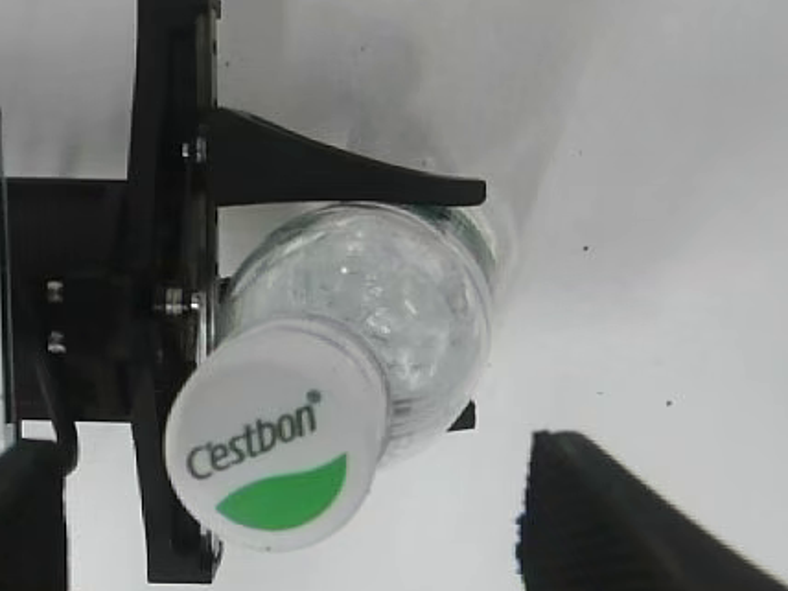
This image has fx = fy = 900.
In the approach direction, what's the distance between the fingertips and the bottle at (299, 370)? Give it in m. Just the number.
0.015
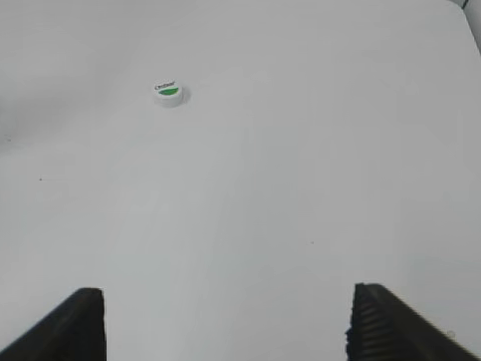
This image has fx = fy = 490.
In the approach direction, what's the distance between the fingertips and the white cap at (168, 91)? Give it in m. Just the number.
0.409
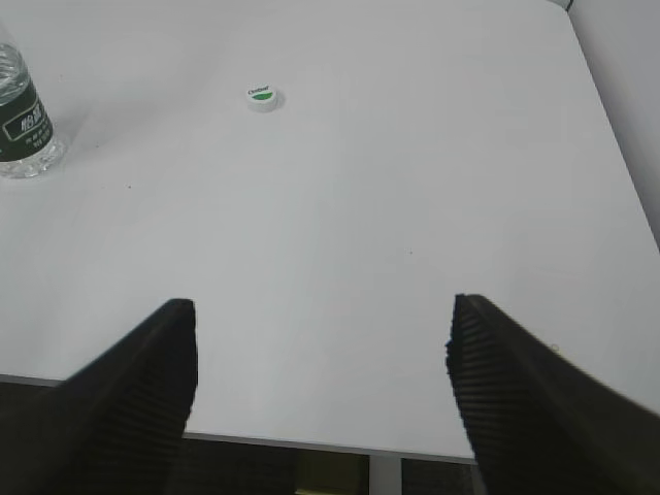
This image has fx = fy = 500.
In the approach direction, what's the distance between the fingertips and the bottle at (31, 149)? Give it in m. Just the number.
0.298
